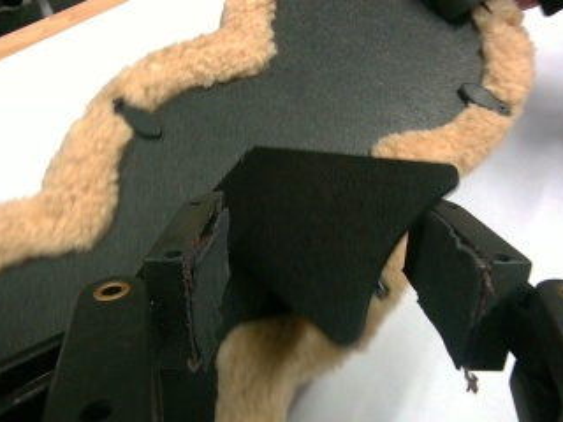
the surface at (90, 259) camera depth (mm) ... 139
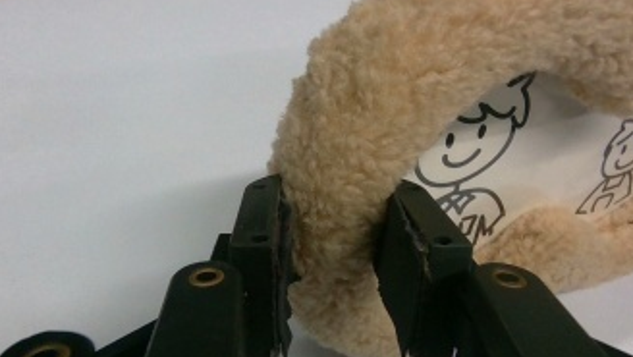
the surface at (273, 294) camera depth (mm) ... 76
